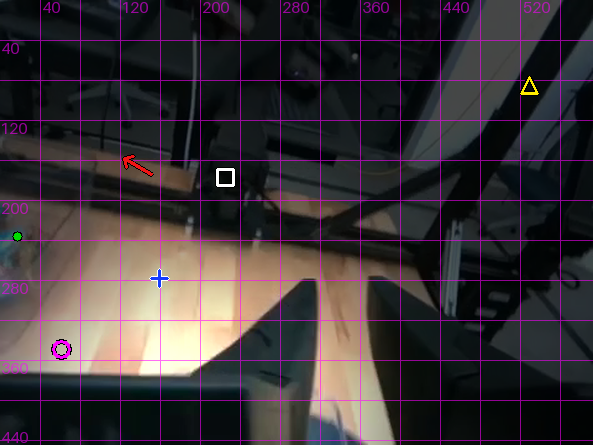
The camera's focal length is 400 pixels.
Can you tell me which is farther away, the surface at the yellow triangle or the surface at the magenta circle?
I think the surface at the yellow triangle.

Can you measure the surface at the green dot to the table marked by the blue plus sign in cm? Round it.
Roughly 17 cm in a straight line.

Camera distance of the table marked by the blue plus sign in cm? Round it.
Somewhere near 53 cm.

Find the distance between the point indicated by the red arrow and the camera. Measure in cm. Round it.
It's roughly 74 cm from the lens.

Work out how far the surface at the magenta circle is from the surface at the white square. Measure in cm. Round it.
They're about 31 cm apart.

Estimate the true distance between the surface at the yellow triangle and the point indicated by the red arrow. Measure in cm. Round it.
I get 67 cm.

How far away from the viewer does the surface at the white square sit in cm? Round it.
The camera is 60 cm from the surface at the white square.

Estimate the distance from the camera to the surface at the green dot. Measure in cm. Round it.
The surface at the green dot sits about 47 cm away.

